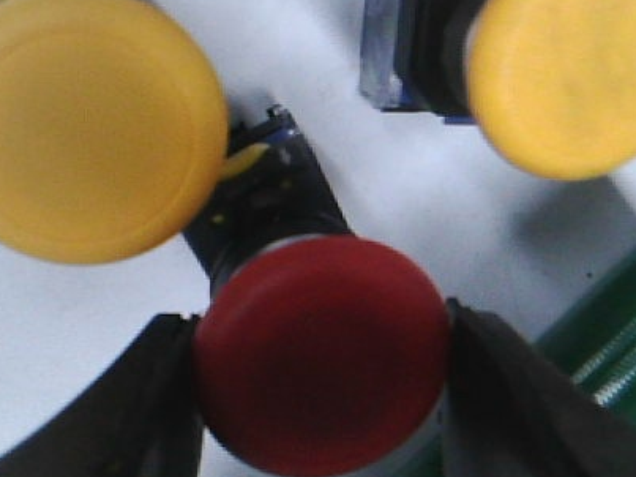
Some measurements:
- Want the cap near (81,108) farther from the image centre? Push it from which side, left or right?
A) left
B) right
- B
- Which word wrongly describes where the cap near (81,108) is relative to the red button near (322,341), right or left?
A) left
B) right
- B
